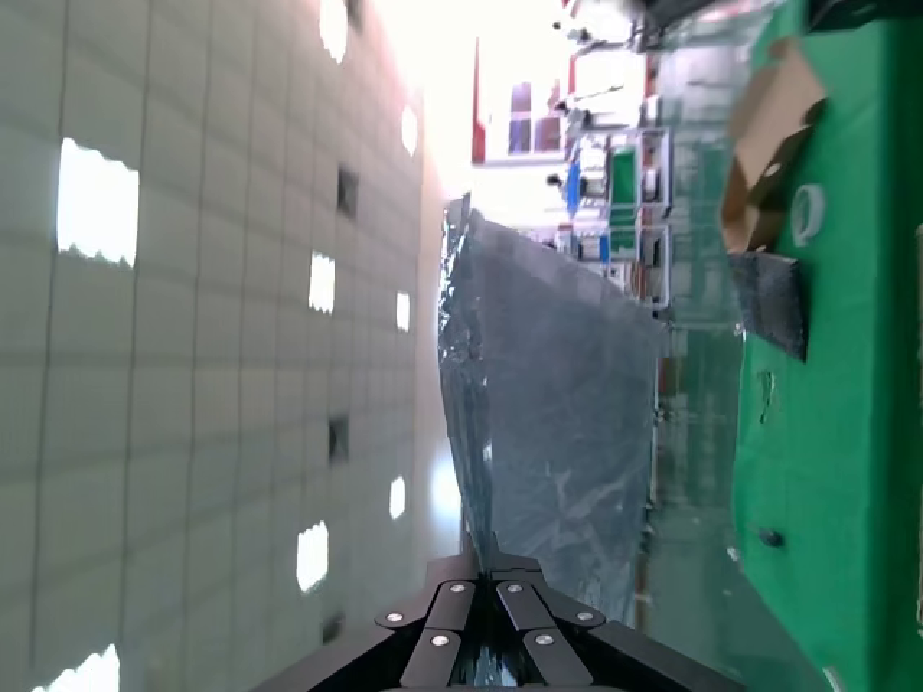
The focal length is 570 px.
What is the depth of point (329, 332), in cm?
599.8
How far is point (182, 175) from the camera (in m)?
3.892
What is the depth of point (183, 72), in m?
3.893
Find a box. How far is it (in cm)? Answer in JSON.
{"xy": [773, 118], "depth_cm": 102.0}
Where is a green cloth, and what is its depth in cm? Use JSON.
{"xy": [828, 467], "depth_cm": 84.4}
